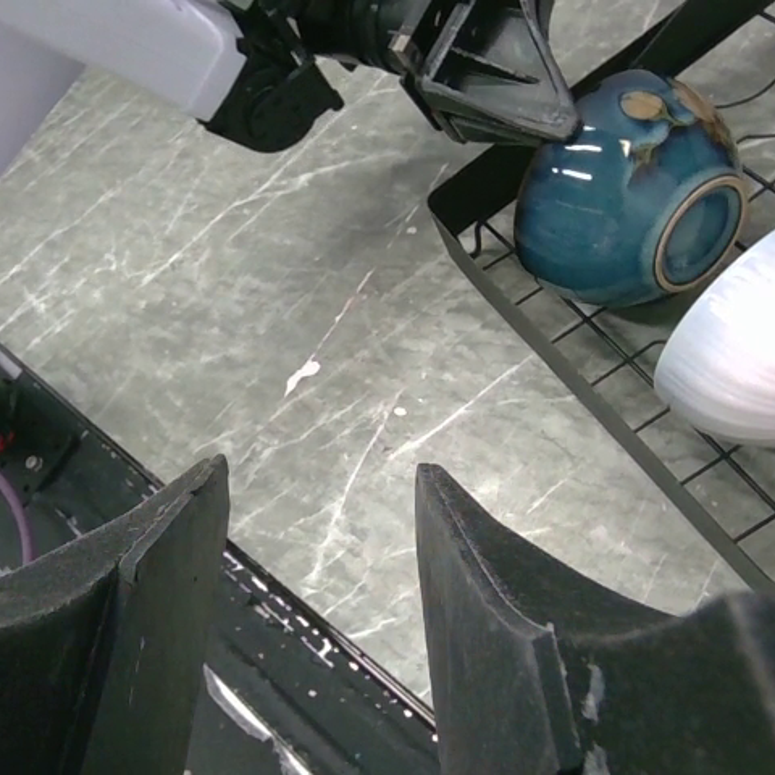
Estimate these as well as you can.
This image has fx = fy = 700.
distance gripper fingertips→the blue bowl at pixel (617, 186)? 24.3cm away.
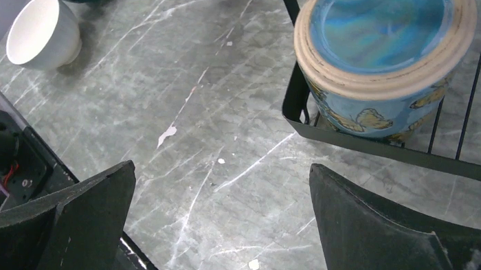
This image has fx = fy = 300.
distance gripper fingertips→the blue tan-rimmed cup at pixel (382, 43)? 9.9cm away.
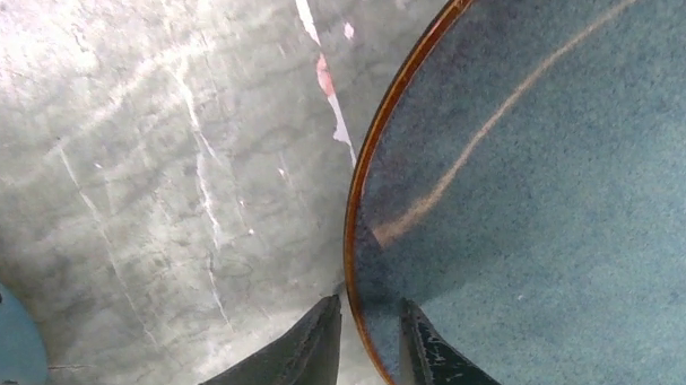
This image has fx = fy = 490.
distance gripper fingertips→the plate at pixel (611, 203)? 7.8cm away.
